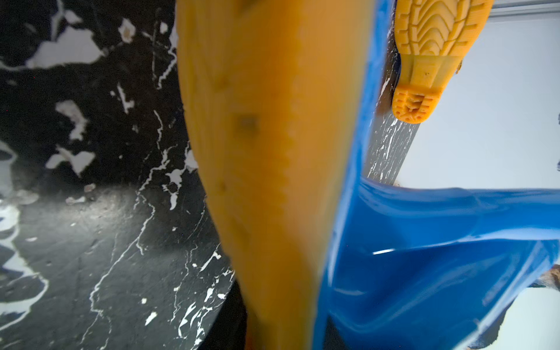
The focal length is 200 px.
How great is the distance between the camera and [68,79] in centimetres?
7.8

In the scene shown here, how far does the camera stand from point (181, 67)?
0.324 feet

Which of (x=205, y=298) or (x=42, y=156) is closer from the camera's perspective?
(x=42, y=156)

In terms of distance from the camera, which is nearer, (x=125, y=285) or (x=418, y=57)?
(x=125, y=285)

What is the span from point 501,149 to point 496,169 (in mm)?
51

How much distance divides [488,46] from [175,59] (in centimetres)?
81.1

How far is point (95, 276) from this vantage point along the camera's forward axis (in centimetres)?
11.0

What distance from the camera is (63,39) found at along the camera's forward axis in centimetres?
7.4

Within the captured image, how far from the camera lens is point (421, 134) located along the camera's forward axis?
0.61 meters

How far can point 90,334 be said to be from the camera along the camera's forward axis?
4.72 inches

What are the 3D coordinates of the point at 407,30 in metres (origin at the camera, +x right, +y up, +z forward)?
(0.169, 0.166, 0.246)

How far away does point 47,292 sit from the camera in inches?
3.84

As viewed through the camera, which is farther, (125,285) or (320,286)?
(125,285)

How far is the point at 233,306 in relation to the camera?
0.237 ft

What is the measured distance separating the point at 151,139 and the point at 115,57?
0.121 feet

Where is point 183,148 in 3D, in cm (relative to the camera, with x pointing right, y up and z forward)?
(-5.5, 1.3, 11.9)

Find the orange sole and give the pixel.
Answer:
(266, 151)
